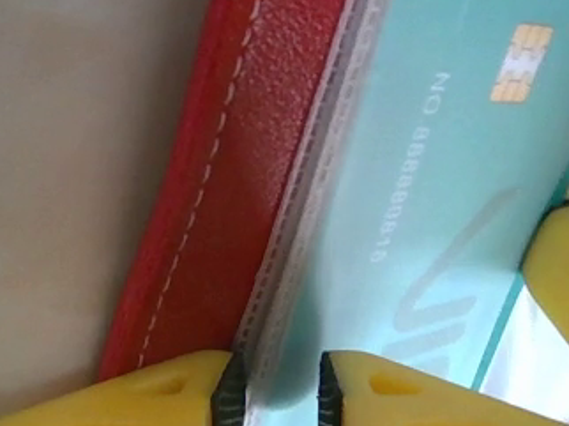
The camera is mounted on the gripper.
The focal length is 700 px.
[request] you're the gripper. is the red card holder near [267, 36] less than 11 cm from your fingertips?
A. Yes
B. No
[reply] A
